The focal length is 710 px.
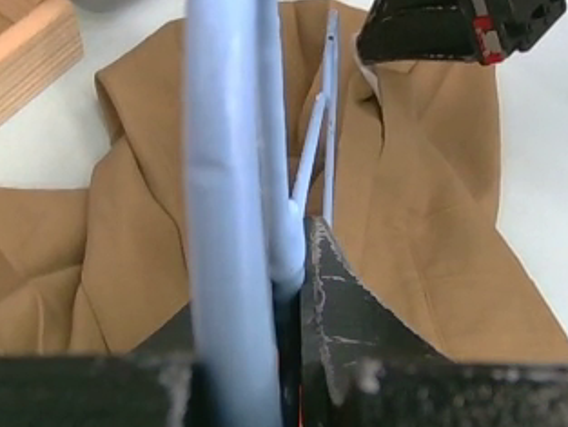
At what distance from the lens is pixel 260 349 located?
0.208ft

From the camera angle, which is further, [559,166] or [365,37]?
[559,166]

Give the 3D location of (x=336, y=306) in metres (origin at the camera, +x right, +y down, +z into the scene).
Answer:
(0.007, 0.012, 0.099)

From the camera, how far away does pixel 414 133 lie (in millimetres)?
414

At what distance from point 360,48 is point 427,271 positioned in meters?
0.118

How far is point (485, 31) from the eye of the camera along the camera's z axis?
0.904 ft

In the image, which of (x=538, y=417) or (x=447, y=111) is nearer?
(x=538, y=417)

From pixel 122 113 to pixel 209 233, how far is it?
1.192ft

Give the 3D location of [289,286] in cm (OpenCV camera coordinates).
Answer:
(0.1, 1.1, 10.6)

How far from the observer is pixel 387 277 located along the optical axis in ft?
1.161

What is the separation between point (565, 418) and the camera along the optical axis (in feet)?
0.111

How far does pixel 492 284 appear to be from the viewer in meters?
0.361

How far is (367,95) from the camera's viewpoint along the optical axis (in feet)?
1.422

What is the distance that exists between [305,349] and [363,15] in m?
0.462

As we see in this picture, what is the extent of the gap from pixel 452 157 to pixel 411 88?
0.174 ft

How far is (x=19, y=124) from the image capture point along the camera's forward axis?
1.499 ft

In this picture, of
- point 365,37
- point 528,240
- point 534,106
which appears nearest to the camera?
point 365,37
